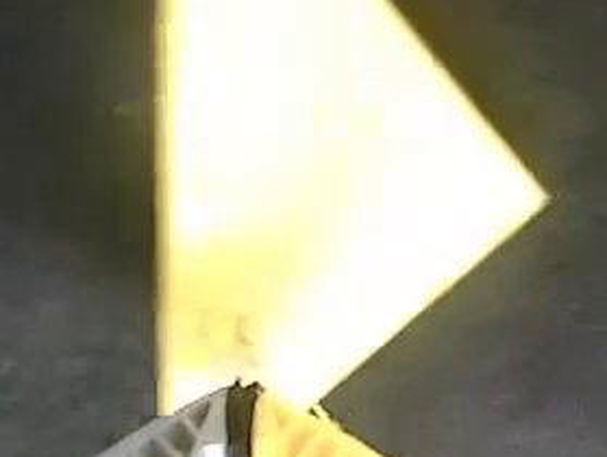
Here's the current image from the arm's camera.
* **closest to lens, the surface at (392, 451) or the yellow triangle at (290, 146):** the yellow triangle at (290, 146)
